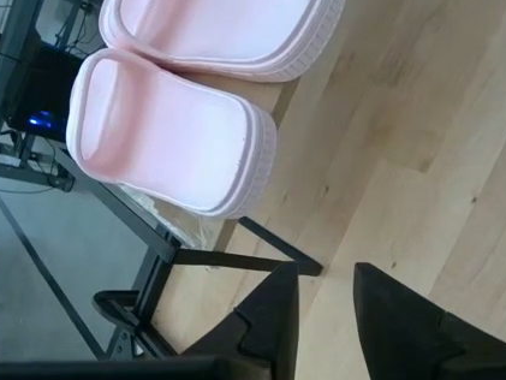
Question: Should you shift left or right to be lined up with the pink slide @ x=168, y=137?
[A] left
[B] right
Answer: [A] left

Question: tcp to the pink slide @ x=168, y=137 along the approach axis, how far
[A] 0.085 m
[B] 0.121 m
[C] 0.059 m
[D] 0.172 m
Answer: [D] 0.172 m

